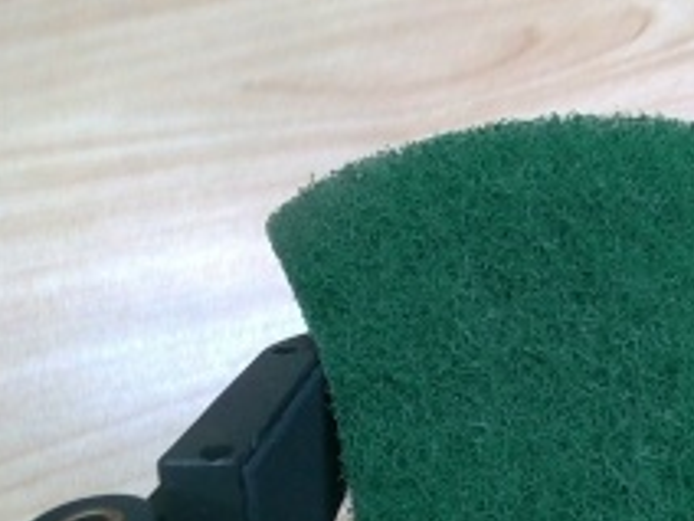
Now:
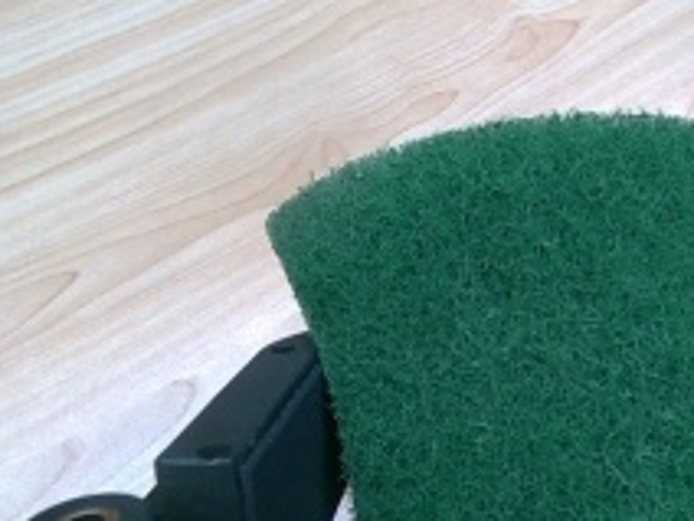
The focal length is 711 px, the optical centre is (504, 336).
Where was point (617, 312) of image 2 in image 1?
moved
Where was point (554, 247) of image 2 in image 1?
moved
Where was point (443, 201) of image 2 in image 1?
moved
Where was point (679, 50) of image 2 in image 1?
out of view
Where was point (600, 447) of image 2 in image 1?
moved
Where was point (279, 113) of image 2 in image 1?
out of view
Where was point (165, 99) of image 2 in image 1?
out of view
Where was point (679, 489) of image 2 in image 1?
moved
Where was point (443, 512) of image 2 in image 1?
moved
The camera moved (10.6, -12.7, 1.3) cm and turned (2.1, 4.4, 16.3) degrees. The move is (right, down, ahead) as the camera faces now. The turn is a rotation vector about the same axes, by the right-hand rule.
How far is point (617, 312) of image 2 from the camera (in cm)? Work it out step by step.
Match in image 1: it moved, so can't triangulate
Estimated depth ~ 7.4 cm
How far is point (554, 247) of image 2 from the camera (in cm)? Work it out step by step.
Match in image 1: it moved, so can't triangulate
Estimated depth ~ 7.5 cm
